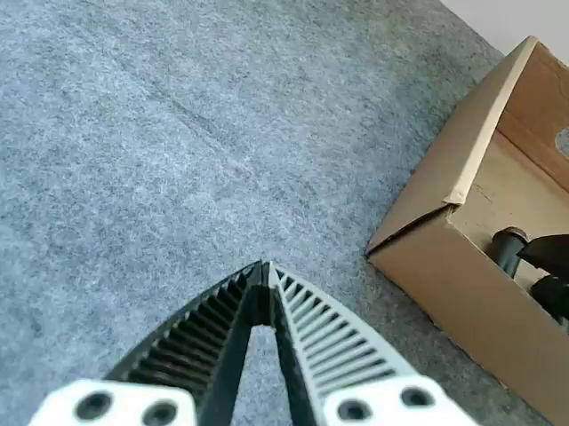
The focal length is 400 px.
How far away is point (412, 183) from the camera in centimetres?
22.7

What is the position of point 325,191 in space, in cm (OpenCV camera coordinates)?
(2.6, -1.0, 21.5)

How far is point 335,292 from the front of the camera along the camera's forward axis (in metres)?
0.193

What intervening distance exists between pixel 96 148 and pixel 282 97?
4.13 inches

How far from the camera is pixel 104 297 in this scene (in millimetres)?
150

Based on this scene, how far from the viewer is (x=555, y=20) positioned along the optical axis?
13.38 inches

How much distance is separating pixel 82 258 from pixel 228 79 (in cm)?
11.8

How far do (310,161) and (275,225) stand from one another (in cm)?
4.8

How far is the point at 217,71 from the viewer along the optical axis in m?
0.213

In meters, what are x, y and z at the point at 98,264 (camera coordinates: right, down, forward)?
(-0.068, 0.021, 0.153)

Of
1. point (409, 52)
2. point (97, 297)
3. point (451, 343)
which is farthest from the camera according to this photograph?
point (409, 52)

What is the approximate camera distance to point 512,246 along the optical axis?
0.232m

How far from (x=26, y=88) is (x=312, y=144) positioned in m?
0.138

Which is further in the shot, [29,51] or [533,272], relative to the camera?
[533,272]

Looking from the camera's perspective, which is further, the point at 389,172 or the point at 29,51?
the point at 389,172

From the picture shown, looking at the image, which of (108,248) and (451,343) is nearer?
(108,248)

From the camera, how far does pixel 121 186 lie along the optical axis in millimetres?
169

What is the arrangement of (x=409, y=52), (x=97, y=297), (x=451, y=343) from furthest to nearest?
1. (x=409, y=52)
2. (x=451, y=343)
3. (x=97, y=297)

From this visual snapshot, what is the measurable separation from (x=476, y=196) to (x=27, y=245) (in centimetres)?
25.2

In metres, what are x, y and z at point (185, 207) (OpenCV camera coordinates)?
(-0.040, -0.001, 0.177)

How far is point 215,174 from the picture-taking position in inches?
7.39

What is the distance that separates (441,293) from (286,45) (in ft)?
0.549

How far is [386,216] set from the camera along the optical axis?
0.733ft
